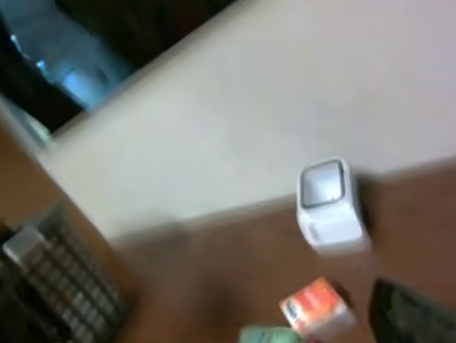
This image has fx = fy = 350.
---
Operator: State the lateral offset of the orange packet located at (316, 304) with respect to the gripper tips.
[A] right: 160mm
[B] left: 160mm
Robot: [A]
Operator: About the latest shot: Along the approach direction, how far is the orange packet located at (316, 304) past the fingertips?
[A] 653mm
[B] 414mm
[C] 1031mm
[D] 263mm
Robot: [D]
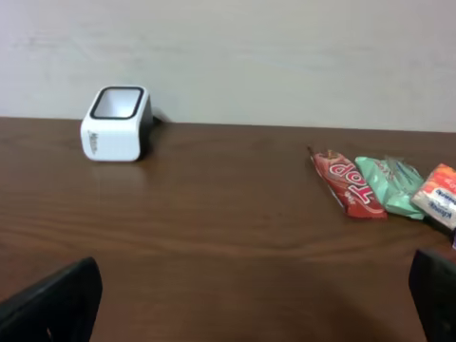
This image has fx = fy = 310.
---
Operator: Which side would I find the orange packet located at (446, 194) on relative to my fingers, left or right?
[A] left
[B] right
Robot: [B]
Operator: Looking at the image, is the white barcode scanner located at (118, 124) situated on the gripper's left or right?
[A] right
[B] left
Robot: [B]
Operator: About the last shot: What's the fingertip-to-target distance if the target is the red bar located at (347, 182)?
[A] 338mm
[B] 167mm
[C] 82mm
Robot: [A]
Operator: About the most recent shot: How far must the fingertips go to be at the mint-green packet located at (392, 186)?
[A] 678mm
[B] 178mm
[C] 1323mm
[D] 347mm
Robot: [D]
